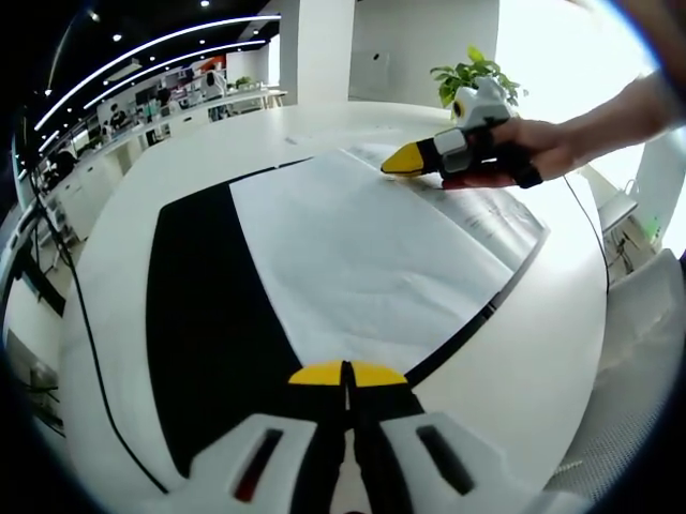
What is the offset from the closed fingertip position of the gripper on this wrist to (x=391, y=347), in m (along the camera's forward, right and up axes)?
(0.014, 0.025, 0.003)

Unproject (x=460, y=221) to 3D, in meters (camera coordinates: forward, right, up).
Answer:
(0.215, 0.121, 0.038)

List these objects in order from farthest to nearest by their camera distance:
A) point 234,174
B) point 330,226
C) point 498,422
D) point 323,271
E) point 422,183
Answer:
point 234,174 → point 422,183 → point 330,226 → point 323,271 → point 498,422

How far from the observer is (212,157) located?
0.359m

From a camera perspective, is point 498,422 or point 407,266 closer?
point 498,422

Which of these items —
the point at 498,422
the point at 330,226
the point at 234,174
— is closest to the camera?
the point at 498,422

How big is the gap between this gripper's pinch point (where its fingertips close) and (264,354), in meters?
0.054

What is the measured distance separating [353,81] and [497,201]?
3664 mm

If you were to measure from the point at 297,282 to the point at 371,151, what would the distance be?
0.869ft

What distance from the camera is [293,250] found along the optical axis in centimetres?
18.5

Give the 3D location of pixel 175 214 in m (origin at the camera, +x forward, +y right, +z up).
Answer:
(0.224, -0.217, 0.054)

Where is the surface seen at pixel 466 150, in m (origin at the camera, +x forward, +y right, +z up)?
(0.191, 0.125, 0.111)

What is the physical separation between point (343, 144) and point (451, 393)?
1.377ft

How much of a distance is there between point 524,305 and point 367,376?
6.50 inches

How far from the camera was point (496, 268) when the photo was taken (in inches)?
6.75

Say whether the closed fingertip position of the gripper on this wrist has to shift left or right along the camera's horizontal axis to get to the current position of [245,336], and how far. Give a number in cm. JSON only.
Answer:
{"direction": "left", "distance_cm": 6.8}

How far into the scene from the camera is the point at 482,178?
0.686ft

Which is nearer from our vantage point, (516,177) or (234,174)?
(516,177)

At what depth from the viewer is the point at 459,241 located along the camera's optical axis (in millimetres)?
193

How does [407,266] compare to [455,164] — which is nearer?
[407,266]

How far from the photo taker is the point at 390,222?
0.696ft

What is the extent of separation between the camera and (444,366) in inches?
4.80

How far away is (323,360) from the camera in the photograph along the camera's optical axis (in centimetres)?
12.3

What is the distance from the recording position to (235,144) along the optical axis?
0.415 meters

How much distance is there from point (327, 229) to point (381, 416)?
6.49 inches

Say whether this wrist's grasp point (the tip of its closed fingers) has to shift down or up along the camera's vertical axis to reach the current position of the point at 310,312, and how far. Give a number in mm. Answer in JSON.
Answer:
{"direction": "up", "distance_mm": 22}

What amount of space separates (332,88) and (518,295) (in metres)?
3.078
